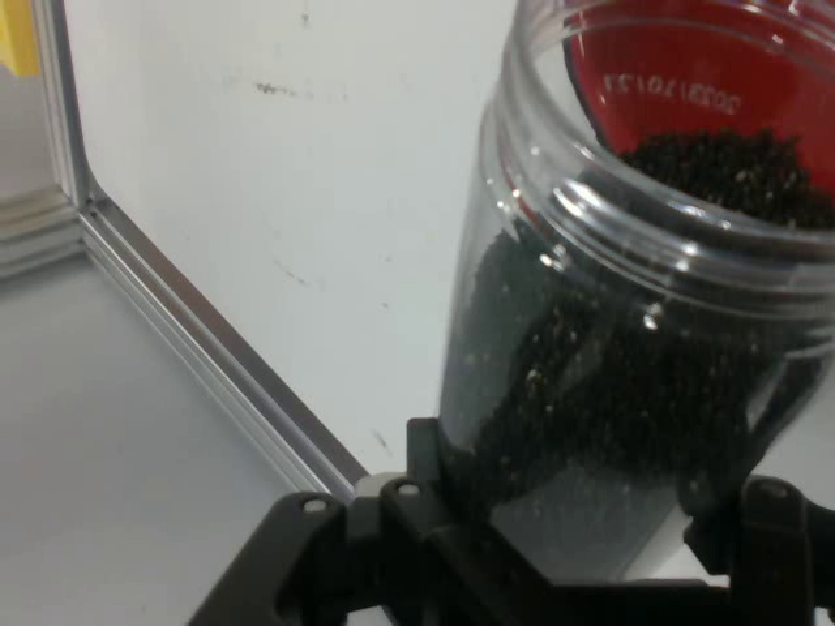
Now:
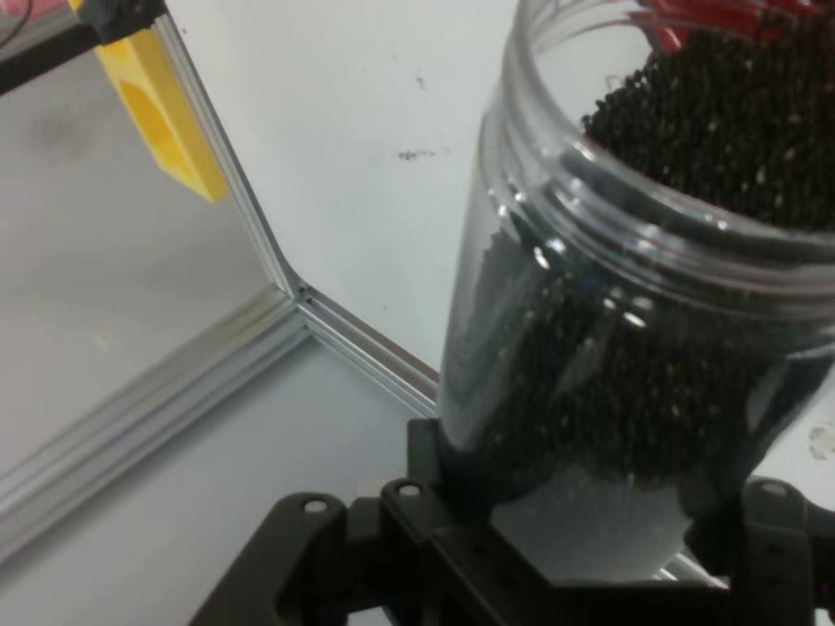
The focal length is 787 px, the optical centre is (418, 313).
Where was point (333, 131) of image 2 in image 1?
[192, 39]
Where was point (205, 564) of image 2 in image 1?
out of view
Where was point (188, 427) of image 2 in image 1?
out of view
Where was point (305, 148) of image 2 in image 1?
[154, 48]
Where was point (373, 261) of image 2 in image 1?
[191, 187]
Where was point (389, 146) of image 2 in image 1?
[250, 74]
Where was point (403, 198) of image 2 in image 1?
[247, 131]
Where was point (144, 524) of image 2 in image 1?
out of view
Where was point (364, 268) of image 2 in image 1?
[178, 191]
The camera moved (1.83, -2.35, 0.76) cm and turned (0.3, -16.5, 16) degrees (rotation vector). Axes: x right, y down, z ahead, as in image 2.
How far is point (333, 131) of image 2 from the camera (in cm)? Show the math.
Match in image 1: (192, 39)
Lens distortion: small
Corrected for the turn = (192, 39) rotated by (-0.3, 16.5, -16) degrees = (360, 96)
Shift in y = 96 − 131 = -35 px
Pixels from centre = 96 − 313 = -217 px
Depth = (focal length × move down − pixels from centre × move ahead) ÷ shift = (787 × (-2.35) − (-217) × 0.76) ÷ (-35) = (-1849.45 − (-164.92)) ÷ (-35) = -1684.53 ÷ (-35) = 48.1 cm
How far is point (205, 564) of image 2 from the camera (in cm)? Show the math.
Match in image 1: out of view, so can't triangulate
Depth ≈ 76.2 cm
